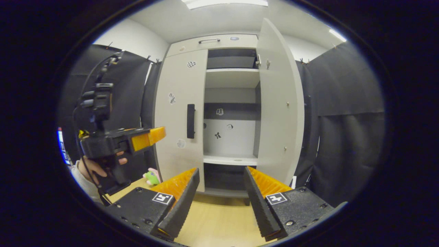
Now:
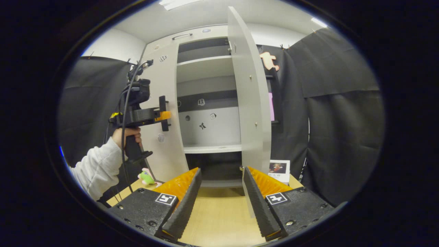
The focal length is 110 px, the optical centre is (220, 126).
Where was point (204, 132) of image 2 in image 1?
[219, 142]
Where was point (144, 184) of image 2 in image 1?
[149, 184]
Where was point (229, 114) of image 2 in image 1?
[246, 127]
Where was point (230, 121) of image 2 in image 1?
[246, 134]
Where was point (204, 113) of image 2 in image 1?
[221, 122]
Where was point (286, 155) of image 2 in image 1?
hidden
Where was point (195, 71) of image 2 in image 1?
[220, 80]
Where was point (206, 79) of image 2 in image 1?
[228, 88]
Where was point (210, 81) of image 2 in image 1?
[232, 91]
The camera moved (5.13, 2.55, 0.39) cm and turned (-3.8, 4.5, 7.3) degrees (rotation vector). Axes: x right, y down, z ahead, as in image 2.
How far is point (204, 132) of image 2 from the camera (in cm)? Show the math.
Same point in image 1: (219, 142)
Lens distortion: small
Without the rotation = (219, 142) rotated by (3.8, -4.5, -7.3) degrees = (212, 135)
Parallax in x = 212 - 204 = 8 px, too small to triangulate
Estimated depth ≈ 73.7 cm
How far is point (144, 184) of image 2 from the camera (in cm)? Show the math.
Same point in image 1: (149, 184)
Lens distortion: too large to triangulate
Estimated depth ≈ 59.3 cm
